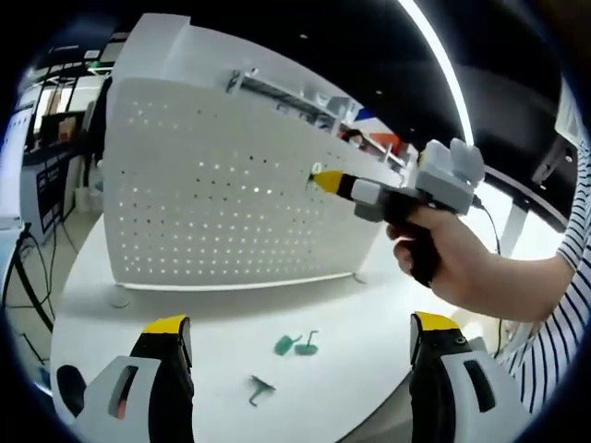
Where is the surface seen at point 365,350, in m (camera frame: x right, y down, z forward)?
(0.147, 0.271, 0.348)

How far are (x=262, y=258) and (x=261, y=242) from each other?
0.045 m

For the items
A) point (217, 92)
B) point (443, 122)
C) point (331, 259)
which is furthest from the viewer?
point (443, 122)

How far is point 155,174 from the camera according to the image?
9.05 inches

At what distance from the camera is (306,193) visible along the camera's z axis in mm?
393

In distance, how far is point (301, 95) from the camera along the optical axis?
2.098 m

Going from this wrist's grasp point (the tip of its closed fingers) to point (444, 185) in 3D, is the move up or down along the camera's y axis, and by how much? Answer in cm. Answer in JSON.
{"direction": "up", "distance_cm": 8.8}

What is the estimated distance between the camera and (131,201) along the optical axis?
222mm

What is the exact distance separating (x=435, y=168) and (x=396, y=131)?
4687 millimetres

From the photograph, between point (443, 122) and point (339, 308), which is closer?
point (339, 308)

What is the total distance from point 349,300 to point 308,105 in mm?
2630

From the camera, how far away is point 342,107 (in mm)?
2479

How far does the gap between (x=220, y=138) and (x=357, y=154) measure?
11.80 inches

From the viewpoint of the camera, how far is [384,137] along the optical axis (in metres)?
3.864

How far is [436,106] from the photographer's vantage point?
218.5 cm

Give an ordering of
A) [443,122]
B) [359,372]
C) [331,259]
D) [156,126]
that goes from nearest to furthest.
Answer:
[156,126] < [359,372] < [331,259] < [443,122]

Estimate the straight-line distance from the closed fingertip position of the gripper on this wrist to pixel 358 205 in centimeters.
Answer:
12.7

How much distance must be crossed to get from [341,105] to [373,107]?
1.159 meters

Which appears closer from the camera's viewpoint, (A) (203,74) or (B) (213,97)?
(B) (213,97)

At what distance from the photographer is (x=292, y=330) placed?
1.171ft

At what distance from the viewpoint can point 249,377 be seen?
23.2 centimetres

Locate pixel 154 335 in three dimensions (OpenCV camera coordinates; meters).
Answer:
(-0.072, 0.055, 0.067)

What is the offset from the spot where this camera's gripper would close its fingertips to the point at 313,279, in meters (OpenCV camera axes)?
(0.047, 0.103, 0.427)

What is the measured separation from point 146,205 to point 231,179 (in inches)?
5.89

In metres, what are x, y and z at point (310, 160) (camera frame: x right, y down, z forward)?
(0.024, -0.125, 0.361)

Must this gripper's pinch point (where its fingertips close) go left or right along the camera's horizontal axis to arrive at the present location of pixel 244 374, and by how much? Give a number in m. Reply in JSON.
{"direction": "left", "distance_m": 0.081}

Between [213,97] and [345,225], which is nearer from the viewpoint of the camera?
[213,97]
